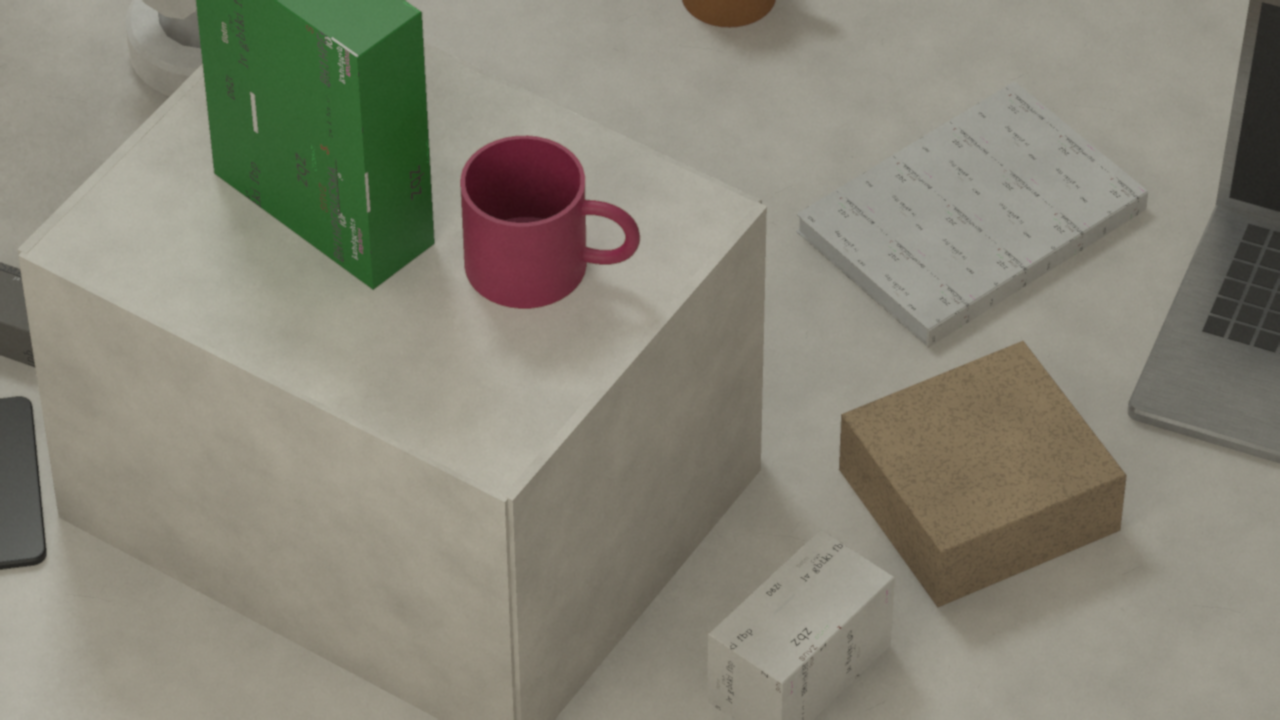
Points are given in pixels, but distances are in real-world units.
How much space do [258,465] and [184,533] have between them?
137 mm

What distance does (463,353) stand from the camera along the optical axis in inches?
118.11

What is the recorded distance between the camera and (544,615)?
119.97 inches

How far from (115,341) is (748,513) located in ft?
1.554

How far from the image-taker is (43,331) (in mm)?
3103

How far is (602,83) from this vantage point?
3.531 m

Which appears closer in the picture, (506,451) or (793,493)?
(506,451)

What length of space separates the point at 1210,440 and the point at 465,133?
0.576m

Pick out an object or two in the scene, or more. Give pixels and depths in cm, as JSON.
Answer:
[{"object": "box", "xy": [981, 473], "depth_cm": 320.1}]

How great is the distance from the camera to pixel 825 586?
3.121 m

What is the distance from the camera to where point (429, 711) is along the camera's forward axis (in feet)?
10.313

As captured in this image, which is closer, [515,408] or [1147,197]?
[515,408]

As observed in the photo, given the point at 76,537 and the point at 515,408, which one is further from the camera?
the point at 76,537

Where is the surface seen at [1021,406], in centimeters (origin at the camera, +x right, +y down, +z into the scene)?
(26.1, 3.2, 324.0)

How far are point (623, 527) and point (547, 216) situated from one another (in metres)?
0.211

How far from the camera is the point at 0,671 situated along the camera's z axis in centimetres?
317.1

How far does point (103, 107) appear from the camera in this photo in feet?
11.539

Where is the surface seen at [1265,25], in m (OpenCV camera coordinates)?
(0.438, -0.234, 3.317)
